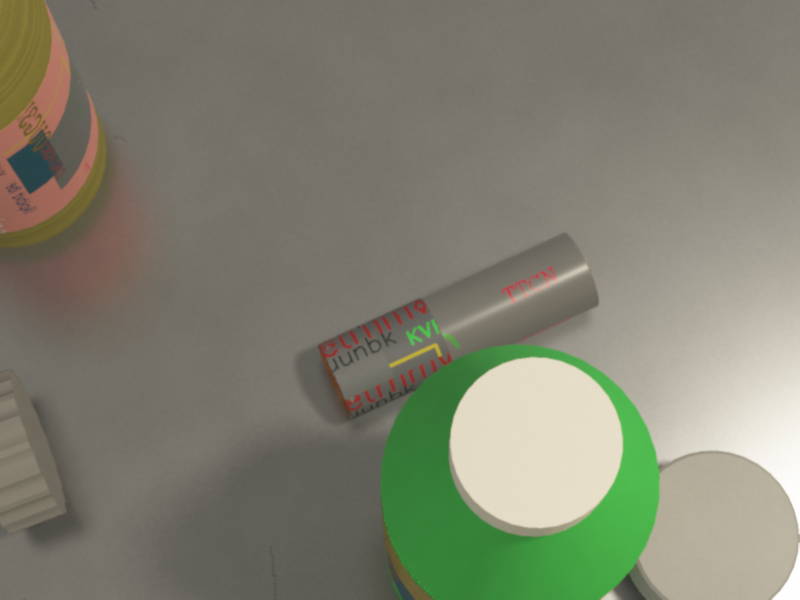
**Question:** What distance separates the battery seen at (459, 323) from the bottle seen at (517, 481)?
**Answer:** approx 15.1 centimetres

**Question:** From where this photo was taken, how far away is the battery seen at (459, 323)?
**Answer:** That's 48.6 centimetres.

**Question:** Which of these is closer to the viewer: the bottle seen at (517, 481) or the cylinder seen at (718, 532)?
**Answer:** the bottle

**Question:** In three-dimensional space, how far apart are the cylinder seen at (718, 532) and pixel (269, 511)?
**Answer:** approx 11.3 centimetres

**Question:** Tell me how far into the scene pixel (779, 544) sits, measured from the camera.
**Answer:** About 47.4 centimetres.

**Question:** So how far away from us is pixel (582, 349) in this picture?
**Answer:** That's 50.6 centimetres.

